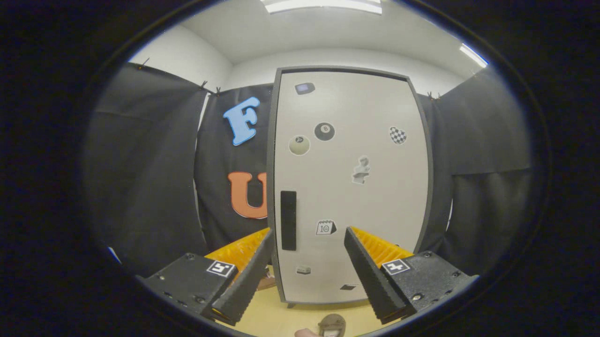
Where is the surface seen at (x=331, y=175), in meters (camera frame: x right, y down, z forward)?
(0.058, 0.014, 0.320)

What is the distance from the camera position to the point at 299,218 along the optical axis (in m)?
0.317

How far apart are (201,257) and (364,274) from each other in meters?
0.117

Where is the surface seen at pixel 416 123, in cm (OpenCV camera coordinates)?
(30.5, -14.4, 30.6)

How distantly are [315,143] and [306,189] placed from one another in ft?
0.384

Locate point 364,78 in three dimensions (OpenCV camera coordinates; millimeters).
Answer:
(176, -307, 336)

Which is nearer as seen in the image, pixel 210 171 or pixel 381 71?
pixel 381 71

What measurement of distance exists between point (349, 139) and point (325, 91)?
0.165m

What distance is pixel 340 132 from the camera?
327mm

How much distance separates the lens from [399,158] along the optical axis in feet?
1.011

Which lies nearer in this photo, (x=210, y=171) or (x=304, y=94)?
(x=304, y=94)

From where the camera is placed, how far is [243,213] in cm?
90.7

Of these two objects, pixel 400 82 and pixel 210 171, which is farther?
pixel 210 171

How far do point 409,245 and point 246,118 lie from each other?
1.179 meters

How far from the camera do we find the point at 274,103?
353mm

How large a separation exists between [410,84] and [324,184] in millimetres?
472

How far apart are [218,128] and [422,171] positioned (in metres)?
1.241

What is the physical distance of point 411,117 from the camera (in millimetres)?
309

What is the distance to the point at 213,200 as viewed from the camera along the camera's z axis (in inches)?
37.02

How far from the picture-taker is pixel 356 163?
1.041 feet

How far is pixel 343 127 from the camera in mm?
328
